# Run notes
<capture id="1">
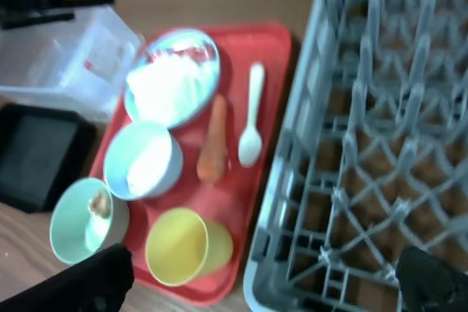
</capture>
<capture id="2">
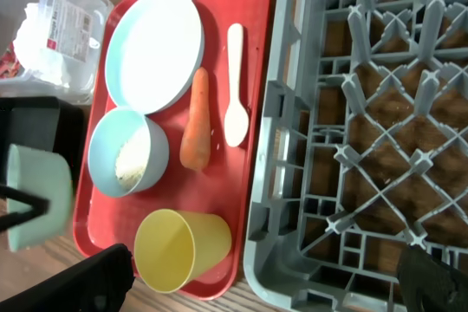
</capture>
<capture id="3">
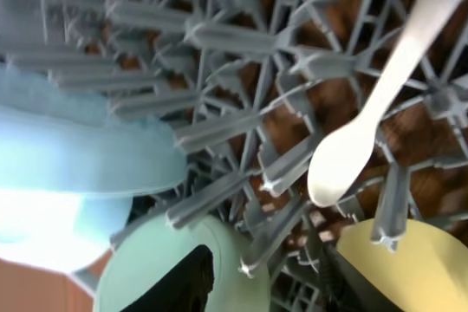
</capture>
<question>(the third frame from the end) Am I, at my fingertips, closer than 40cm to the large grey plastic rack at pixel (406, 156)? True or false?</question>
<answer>True</answer>
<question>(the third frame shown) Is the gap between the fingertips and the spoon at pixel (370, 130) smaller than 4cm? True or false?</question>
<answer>False</answer>
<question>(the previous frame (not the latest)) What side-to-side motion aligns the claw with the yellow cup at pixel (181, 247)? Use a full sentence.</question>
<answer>The TCP must translate sideways to align with the yellow cup at pixel (181, 247), by 9.2cm left.</answer>
